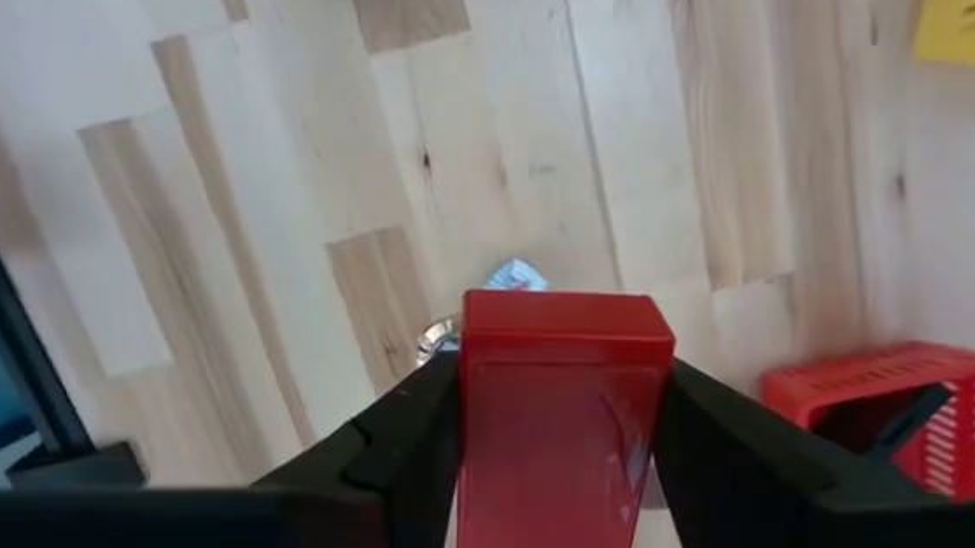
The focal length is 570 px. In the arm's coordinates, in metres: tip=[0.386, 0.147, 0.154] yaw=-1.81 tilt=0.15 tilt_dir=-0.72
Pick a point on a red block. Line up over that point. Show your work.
Red block: pixel (562, 424)
Going straight down, the gripper lands at: (557, 378)
Offset right in the picture ≈ -0.001 m
Offset up in the picture ≈ -0.002 m
Picture right, in the arm's axes = (cos(yaw), sin(yaw)) = (cos(-1.81), sin(-1.81)) = (-0.237, -0.972)
Picture up, in the arm's axes = (-sin(yaw), cos(yaw)) = (0.972, -0.237)
Move = offset right × picture right + offset up × picture up = -0.001 × (-0.237, -0.972) + (-0.002) × (0.972, -0.237) = (-0.002, 0.001) m
Target = tip + move = (0.386, 0.147) + (-0.002, 0.001) = (0.384, 0.148) m
Length of the move = √((-0.002)² + 0.001²) = 0.002 m
Lined up to begin with (within 0.02 m)? 0.002 < 0.02, so yes
